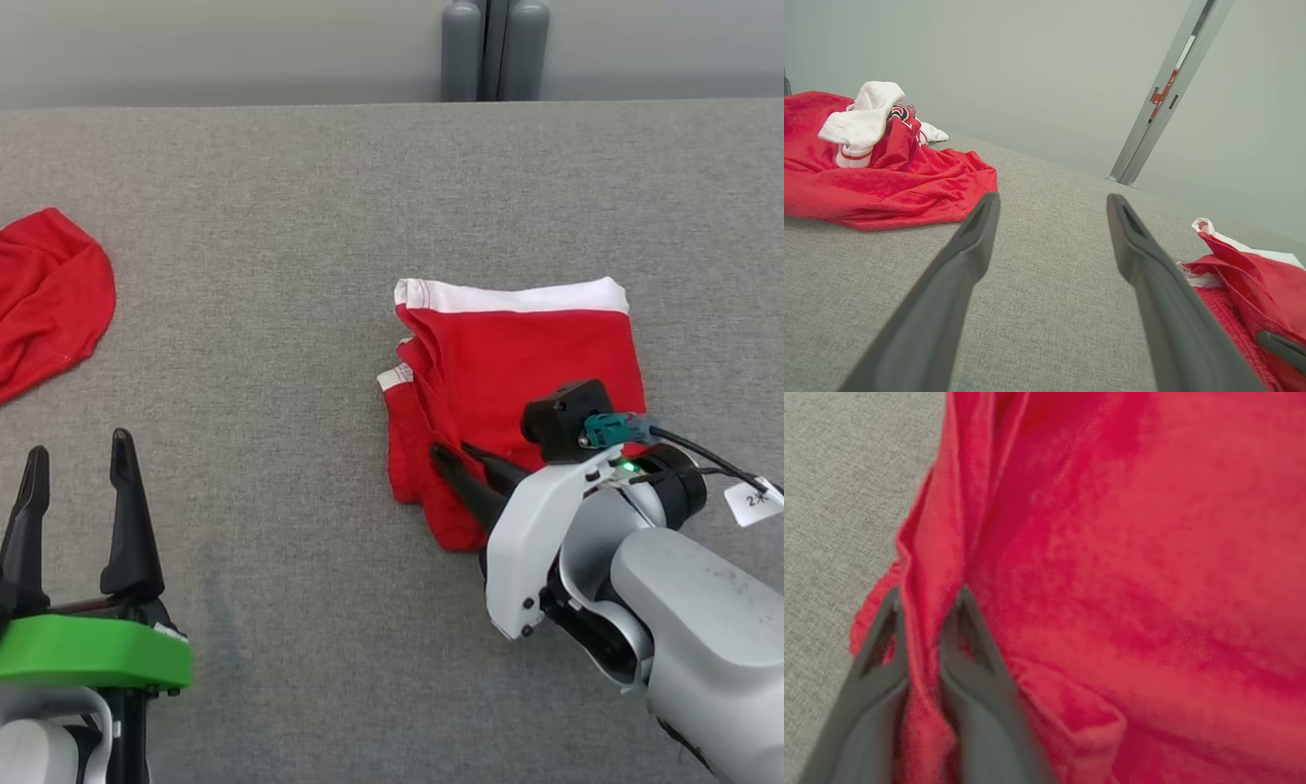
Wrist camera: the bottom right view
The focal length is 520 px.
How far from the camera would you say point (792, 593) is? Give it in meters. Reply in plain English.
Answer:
Maybe 0.166 m.
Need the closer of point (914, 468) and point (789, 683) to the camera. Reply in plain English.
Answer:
Point (789, 683) is closer to the camera.
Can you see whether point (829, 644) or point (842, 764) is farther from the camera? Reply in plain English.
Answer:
It would be point (829, 644).
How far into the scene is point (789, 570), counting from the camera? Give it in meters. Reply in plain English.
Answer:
It's 0.171 m away.
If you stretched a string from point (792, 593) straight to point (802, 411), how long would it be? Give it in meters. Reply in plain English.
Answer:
Looks like 0.095 m.
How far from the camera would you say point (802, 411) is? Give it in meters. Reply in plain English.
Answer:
Looks like 0.211 m.
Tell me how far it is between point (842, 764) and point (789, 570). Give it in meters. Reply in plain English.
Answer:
Best guess: 0.130 m.
